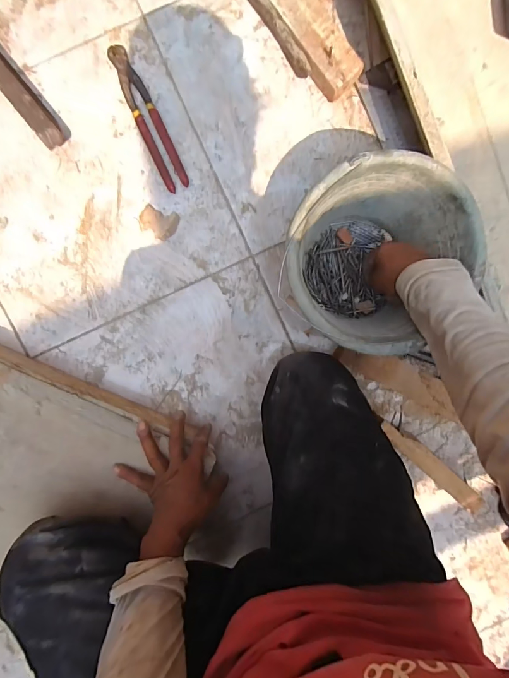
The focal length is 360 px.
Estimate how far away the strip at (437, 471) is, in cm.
59.6
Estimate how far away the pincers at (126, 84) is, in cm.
57.0
